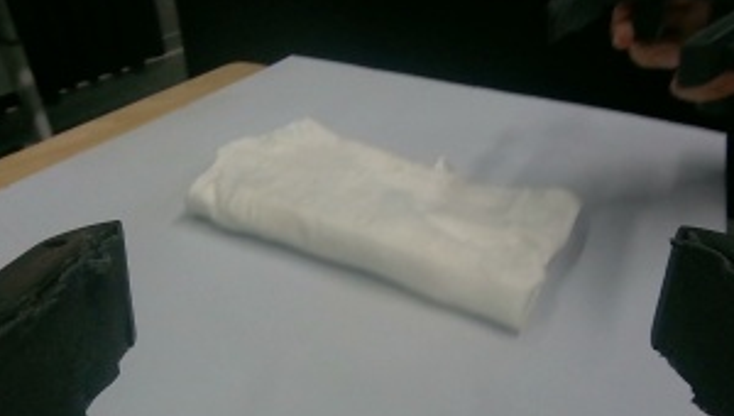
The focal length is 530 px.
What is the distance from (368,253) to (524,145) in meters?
0.24

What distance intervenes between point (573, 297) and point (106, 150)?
1.337 feet

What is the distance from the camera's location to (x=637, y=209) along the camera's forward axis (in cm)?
40.4

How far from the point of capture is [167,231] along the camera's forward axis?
14.49 inches

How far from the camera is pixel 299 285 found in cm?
32.3

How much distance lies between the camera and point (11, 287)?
0.215 feet

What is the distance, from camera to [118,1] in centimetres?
201.1

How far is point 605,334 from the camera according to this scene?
296 mm

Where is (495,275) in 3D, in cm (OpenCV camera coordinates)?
(7.1, 3.8, 29.8)

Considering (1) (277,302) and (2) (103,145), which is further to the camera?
(2) (103,145)

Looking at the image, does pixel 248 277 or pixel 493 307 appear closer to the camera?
pixel 493 307

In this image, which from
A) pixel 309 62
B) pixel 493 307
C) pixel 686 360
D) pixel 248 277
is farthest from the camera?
pixel 309 62

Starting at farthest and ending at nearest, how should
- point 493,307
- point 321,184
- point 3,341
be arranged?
1. point 321,184
2. point 493,307
3. point 3,341

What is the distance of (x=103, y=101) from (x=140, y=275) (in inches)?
79.77

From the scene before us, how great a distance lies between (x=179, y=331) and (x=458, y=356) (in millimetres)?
152

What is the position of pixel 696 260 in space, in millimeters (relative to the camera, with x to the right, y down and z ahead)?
(50, 8, 82)

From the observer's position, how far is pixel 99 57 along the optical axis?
2002 mm

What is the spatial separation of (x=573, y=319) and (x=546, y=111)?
0.31 meters

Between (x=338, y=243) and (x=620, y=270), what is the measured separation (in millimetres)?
180

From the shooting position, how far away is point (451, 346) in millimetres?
284

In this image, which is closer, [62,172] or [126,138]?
[62,172]

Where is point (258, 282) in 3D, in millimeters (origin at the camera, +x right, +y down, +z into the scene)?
(-67, 46, 325)

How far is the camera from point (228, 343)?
0.28 metres
